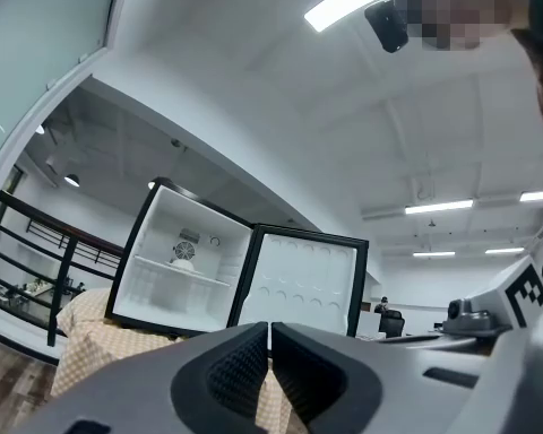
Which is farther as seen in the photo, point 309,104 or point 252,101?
point 309,104

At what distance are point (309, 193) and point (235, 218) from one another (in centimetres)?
220.0

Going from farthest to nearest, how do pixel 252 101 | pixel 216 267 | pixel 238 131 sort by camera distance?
pixel 252 101
pixel 238 131
pixel 216 267

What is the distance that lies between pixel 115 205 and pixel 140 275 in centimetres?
397.3

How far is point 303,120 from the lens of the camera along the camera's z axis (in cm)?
274.3

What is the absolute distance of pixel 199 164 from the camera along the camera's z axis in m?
3.068

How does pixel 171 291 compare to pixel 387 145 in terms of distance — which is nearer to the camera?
pixel 171 291

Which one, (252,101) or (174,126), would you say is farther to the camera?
(252,101)

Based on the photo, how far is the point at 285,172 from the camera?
2.351 m

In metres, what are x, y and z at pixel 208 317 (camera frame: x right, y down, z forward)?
(-0.267, 0.421, 0.619)

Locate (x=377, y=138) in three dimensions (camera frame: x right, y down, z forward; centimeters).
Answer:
(179.2, -138.2, 260.7)

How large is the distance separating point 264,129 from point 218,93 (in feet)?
2.359

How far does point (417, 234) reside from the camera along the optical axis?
13.543 feet

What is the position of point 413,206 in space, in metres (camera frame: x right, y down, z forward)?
(2.399, -0.249, 2.464)

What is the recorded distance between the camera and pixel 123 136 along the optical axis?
2469 mm

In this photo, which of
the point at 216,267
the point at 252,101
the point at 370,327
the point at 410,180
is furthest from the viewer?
the point at 410,180

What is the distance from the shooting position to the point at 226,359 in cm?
5.5

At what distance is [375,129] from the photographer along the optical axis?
2.497 m

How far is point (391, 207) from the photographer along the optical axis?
381.5cm

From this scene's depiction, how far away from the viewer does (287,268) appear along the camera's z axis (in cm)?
56.6

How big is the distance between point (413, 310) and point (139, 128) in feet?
27.400

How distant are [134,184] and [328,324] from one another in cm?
464.8

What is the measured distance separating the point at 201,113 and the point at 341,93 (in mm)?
1962
